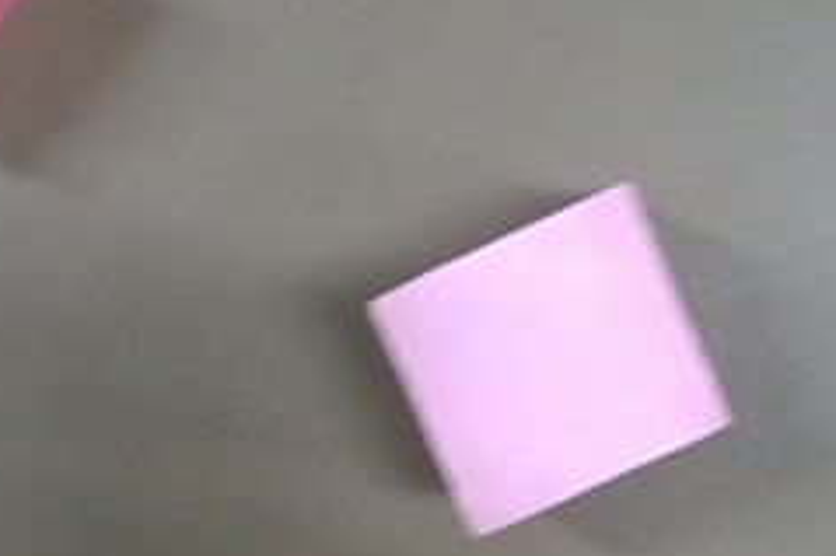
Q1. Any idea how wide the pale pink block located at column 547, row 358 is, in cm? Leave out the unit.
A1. 6.3

